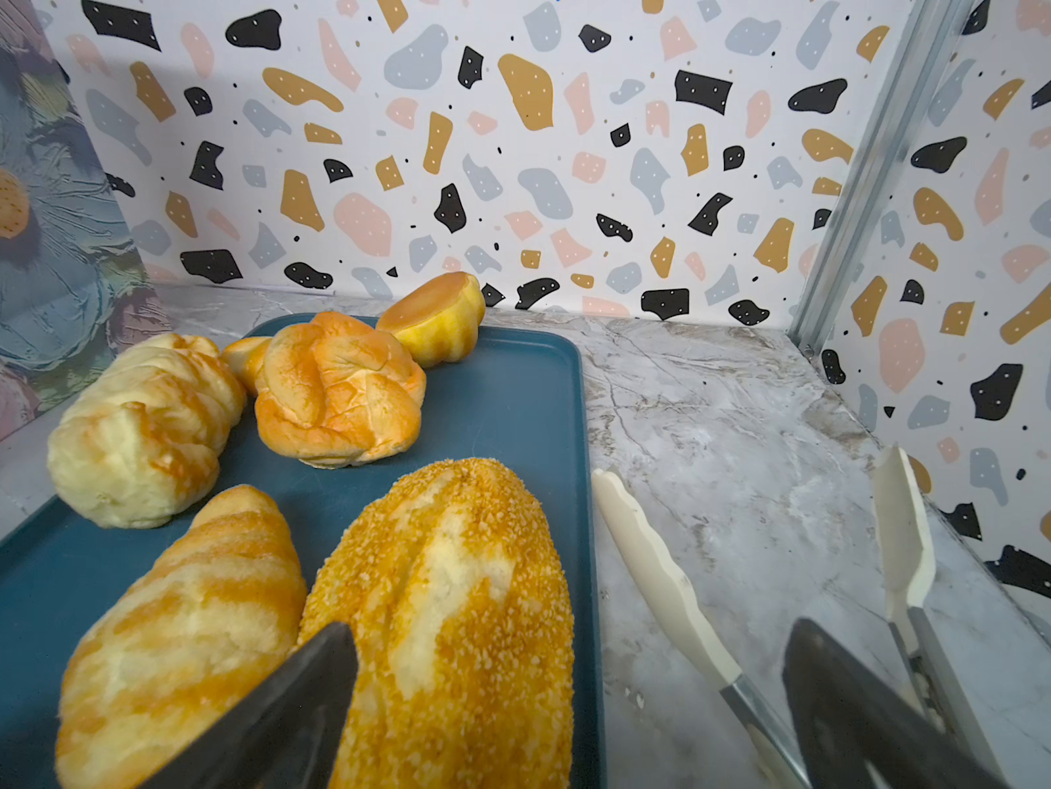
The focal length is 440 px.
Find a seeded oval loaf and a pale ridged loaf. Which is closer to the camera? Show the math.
Seeded oval loaf: at (454, 588), depth ≈ 14.9 cm
Pale ridged loaf: at (139, 429), depth ≈ 19.6 cm
Compare the depths: 14.9 < 19.6
Answer: seeded oval loaf
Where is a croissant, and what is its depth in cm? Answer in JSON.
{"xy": [189, 628], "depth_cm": 14.2}
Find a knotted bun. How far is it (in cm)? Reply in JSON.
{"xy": [338, 389], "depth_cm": 24.2}
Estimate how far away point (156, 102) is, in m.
0.40
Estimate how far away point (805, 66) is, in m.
0.40
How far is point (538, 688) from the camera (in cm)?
14.3
